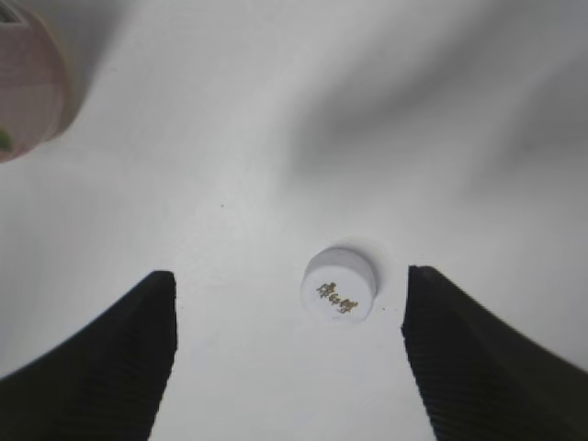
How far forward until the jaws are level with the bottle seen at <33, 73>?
6.2 centimeters
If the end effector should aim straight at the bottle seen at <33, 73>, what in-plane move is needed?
Left by 8.7 centimeters; up by 5.0 centimeters
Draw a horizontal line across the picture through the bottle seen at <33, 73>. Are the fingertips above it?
No
